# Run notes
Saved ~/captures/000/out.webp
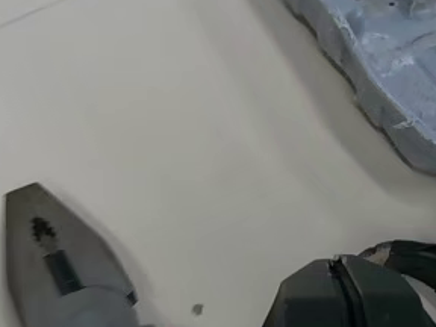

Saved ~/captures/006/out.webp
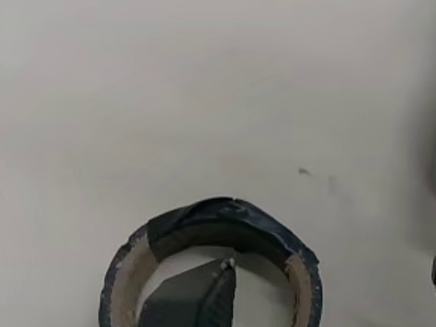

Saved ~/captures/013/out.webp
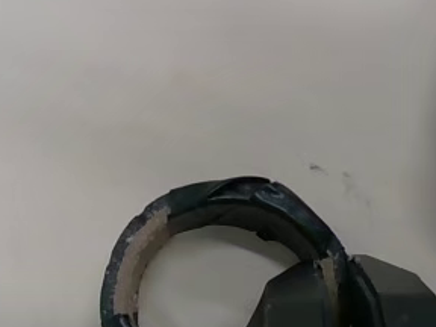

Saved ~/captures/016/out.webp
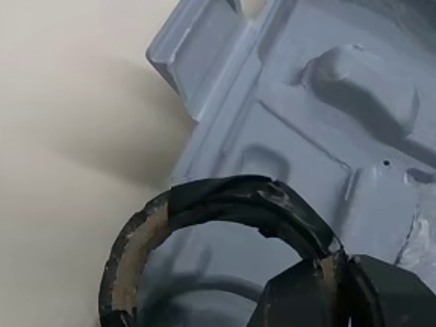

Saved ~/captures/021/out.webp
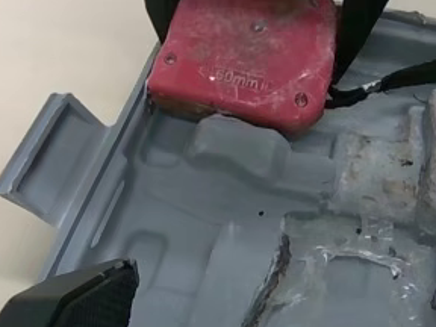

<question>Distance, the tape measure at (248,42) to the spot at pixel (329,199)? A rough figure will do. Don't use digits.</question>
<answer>Two inches</answer>
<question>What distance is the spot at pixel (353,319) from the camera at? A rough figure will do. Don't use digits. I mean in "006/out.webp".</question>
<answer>Five inches</answer>
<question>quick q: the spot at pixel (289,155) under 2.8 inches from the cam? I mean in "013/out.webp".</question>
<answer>Nope</answer>
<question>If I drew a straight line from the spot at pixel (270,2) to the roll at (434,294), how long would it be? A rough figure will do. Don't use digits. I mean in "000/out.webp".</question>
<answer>Five inches</answer>
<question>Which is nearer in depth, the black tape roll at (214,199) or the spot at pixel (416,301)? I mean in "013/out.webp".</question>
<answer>The spot at pixel (416,301)</answer>
